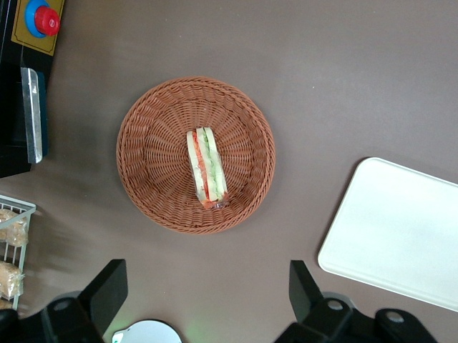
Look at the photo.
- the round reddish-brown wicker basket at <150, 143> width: 0.29 meters.
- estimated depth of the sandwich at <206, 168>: 0.47 meters.
